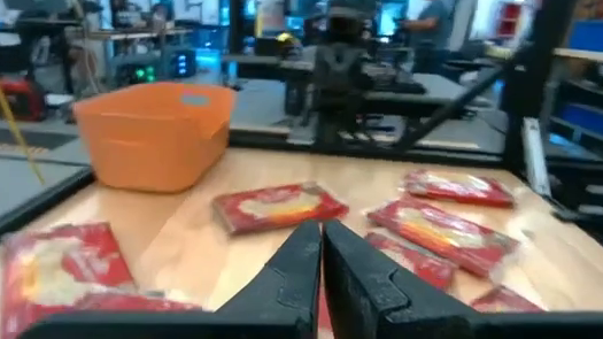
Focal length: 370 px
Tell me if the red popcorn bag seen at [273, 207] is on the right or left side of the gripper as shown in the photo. left
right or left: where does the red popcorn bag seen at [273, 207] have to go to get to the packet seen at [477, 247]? right
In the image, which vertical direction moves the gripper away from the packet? up
